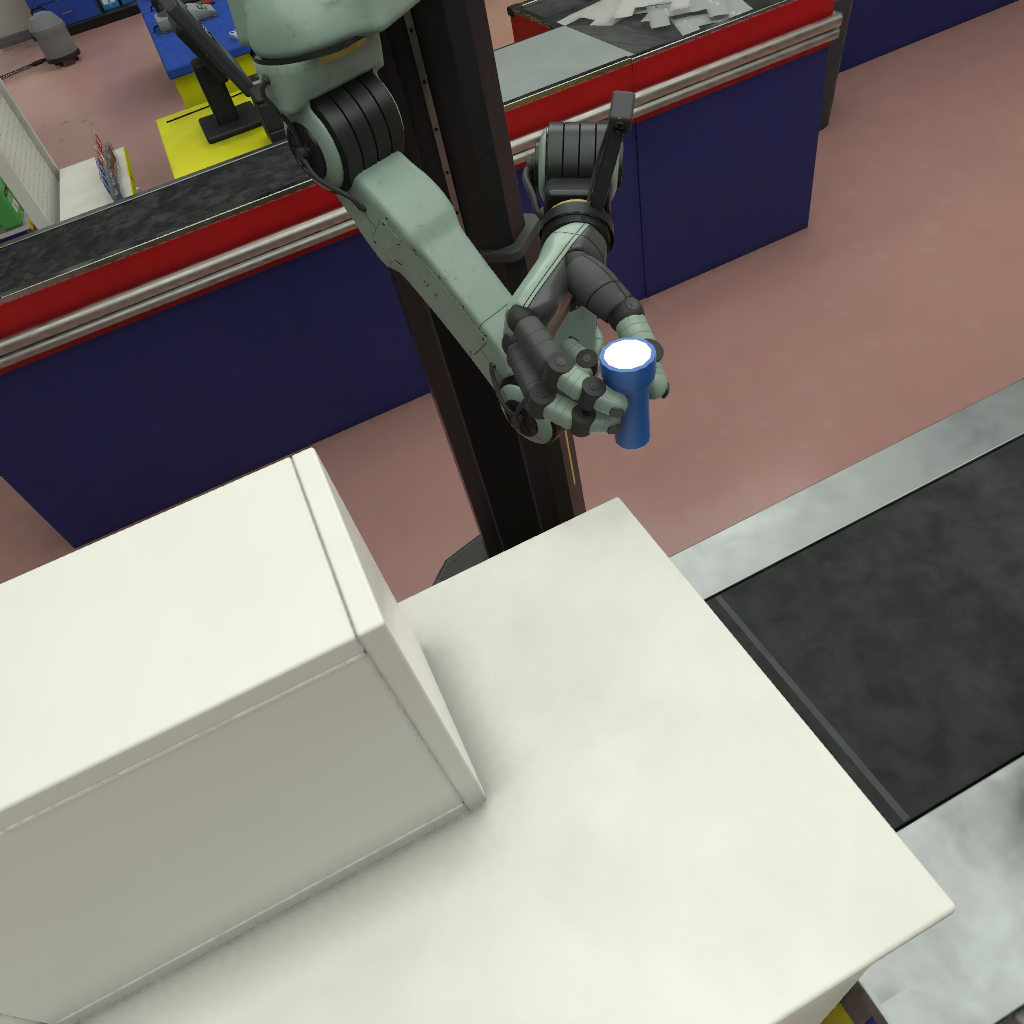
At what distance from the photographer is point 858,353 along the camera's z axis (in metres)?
2.49

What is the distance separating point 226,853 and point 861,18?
190.37 inches

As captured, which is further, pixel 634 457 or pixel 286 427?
pixel 286 427

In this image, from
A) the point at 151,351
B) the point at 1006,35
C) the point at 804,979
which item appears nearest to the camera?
the point at 804,979

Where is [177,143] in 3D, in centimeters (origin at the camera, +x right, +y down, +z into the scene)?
(-120.7, -133.0, 264.4)

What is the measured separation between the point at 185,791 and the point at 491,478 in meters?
1.24

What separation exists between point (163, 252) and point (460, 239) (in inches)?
61.29

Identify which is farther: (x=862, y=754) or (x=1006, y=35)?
(x=1006, y=35)

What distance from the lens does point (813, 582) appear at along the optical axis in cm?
94.8

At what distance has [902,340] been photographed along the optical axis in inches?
98.23

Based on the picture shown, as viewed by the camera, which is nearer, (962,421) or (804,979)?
(804,979)

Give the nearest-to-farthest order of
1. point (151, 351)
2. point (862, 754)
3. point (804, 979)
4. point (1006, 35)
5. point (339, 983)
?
point (804, 979)
point (339, 983)
point (862, 754)
point (151, 351)
point (1006, 35)

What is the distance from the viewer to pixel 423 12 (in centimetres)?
90.4

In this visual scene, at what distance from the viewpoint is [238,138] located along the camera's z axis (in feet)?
8.39

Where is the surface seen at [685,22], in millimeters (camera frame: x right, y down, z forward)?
(619, -1747, 2615)

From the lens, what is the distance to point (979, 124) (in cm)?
334.6

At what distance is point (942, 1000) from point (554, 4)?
339.5 centimetres

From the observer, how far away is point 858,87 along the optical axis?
12.557 feet

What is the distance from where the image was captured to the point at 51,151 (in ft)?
18.84

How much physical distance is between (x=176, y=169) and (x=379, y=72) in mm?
1854

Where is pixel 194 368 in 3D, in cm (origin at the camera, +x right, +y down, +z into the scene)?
(-101.9, -46.1, 235.2)

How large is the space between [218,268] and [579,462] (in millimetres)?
1241

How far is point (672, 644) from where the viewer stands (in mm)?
540
